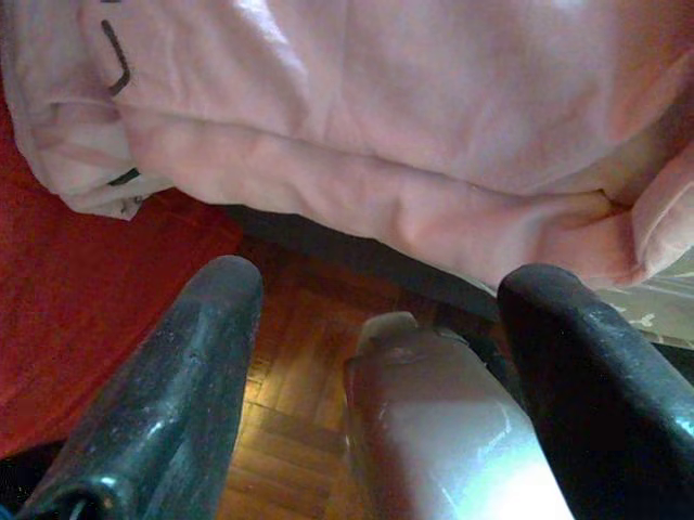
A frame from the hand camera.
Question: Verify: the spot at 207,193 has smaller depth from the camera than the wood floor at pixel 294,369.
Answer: yes

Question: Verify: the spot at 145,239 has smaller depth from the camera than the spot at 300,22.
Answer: no

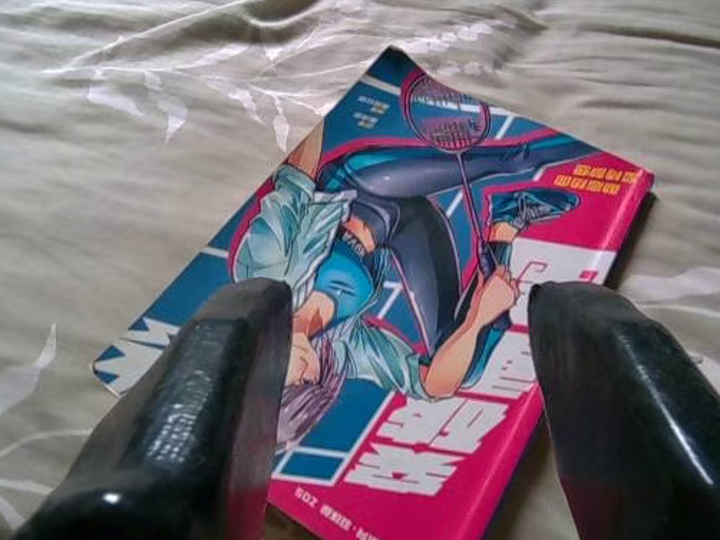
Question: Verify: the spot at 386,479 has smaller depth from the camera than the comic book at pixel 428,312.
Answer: yes

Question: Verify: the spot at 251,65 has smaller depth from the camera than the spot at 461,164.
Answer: no

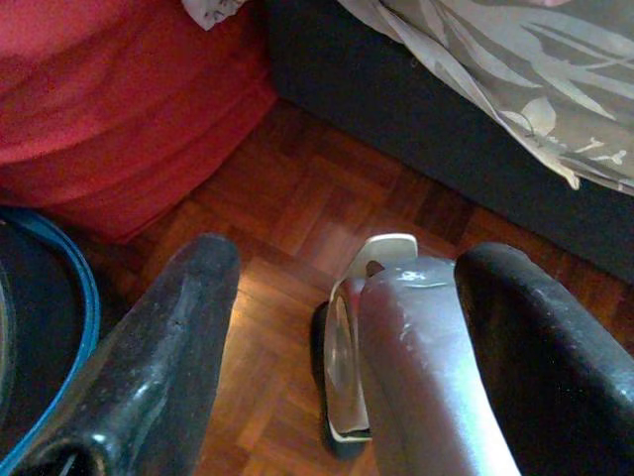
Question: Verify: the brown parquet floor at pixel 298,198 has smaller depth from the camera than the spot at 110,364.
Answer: no

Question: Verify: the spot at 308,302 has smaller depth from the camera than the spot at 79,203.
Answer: no

